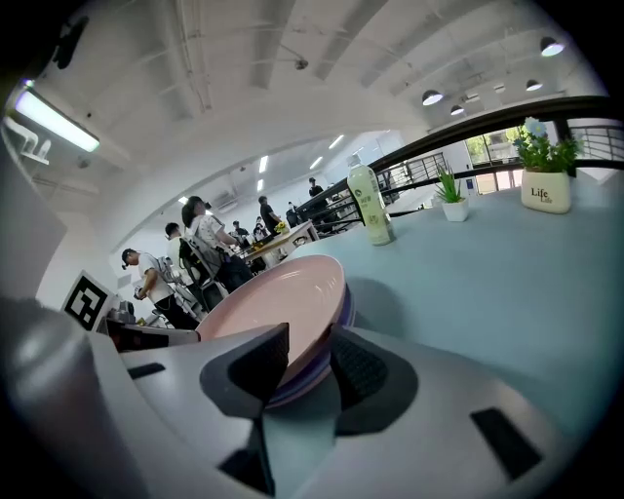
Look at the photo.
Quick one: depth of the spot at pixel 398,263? 24.5 cm
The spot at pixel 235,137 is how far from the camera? 193.9 cm
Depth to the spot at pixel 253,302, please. 22.2 cm
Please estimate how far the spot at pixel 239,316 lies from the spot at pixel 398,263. 28.4 cm
